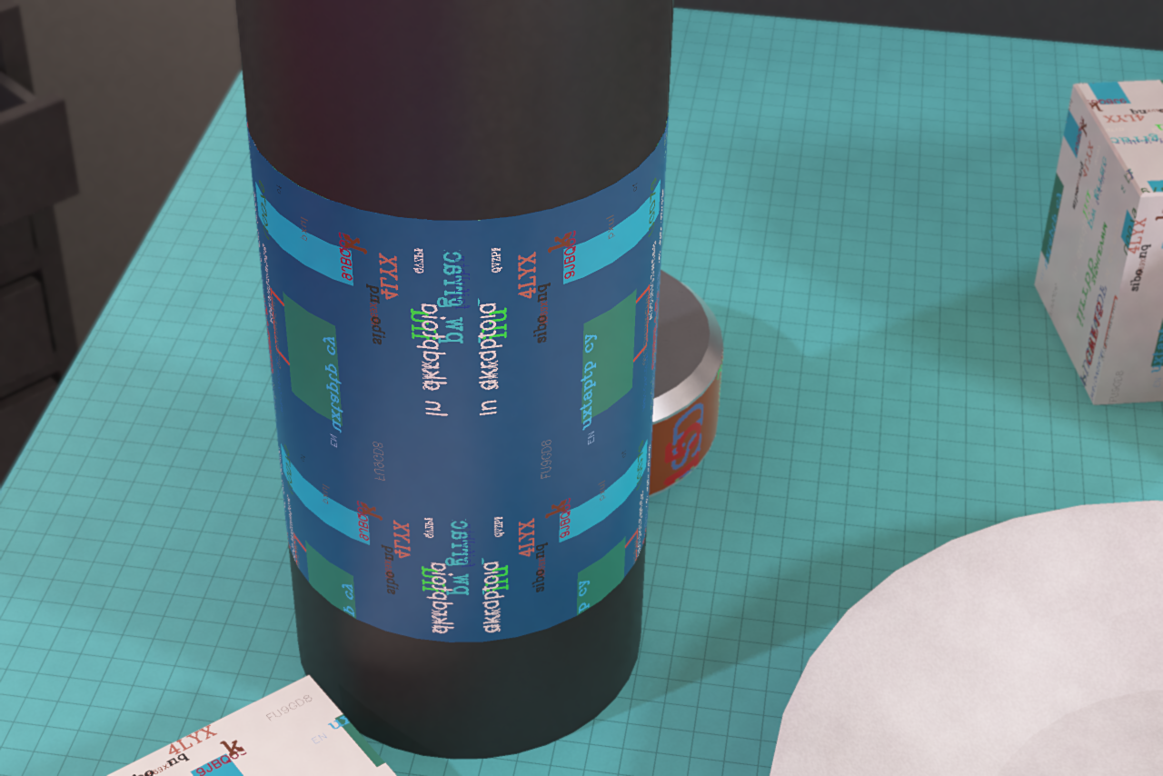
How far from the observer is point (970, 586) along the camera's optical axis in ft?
1.661

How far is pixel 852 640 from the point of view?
0.486m

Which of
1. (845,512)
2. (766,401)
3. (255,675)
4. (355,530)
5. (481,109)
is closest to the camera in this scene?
(481,109)

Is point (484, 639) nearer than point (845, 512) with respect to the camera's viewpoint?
Yes

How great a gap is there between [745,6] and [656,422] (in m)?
0.292

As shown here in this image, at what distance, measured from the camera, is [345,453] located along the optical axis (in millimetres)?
433

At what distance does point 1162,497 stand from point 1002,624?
8.8cm

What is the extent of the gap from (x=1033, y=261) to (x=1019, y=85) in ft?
0.375

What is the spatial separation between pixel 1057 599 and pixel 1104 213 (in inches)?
4.98

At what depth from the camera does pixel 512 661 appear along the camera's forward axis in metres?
0.466

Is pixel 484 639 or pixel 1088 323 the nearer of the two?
pixel 484 639

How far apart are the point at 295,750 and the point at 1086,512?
0.212 meters

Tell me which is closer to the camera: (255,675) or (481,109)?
(481,109)

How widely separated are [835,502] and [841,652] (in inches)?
3.28

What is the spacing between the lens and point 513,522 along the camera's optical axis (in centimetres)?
43.9

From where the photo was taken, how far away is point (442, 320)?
1.321 ft

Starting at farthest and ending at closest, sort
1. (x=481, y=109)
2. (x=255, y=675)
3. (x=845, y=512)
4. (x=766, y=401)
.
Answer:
1. (x=766, y=401)
2. (x=845, y=512)
3. (x=255, y=675)
4. (x=481, y=109)

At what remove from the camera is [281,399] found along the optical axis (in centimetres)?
44.7

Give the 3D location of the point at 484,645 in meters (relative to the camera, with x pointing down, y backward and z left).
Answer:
(0.059, -0.461, 0.022)

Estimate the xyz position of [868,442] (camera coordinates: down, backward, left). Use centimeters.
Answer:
(1.6, -58.0, -8.3)

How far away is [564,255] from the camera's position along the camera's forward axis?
401 mm

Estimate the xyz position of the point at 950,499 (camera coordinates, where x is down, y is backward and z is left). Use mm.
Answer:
(31, -562, -103)

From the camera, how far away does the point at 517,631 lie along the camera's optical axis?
1.509 ft
